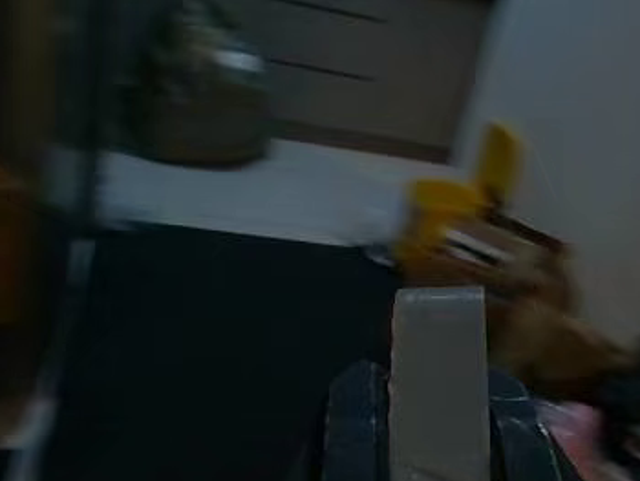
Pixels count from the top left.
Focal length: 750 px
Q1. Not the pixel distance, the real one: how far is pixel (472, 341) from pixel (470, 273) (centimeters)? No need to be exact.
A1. The distance is about 150 cm.

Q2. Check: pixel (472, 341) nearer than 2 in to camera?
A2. No

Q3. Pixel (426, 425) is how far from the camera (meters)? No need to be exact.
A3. It's roughly 0.08 m from the lens.

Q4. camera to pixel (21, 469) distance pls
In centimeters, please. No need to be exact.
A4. Maybe 122 cm.

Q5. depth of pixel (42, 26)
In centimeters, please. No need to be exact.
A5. It's about 109 cm away.

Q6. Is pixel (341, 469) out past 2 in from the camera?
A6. Yes

